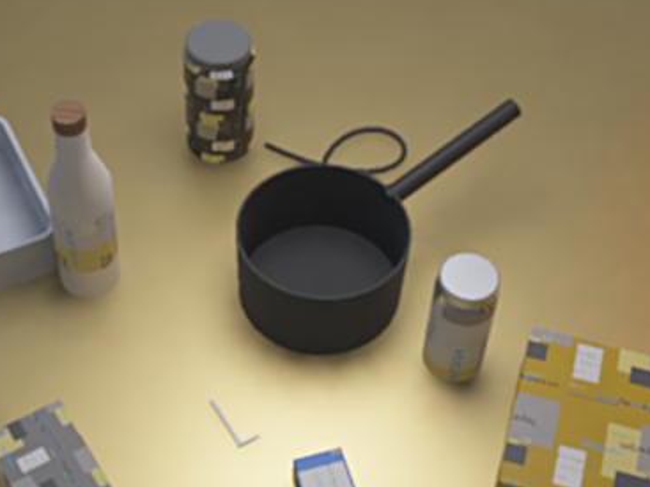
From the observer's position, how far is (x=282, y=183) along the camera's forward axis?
1.30 metres

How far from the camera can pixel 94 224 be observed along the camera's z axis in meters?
1.22

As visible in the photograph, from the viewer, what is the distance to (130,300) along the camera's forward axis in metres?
1.30

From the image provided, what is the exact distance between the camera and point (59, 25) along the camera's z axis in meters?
1.55

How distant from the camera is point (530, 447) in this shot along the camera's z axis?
3.735ft

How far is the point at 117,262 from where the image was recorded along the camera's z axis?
1292mm

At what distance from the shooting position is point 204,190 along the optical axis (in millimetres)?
1395

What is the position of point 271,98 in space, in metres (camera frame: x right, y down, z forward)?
(-0.061, -0.167, 1.488)

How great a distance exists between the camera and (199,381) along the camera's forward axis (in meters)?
1.24

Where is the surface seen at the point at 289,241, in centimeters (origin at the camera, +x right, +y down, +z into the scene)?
(-3.7, -0.2, 135.0)

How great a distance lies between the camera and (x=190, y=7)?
1.58 meters
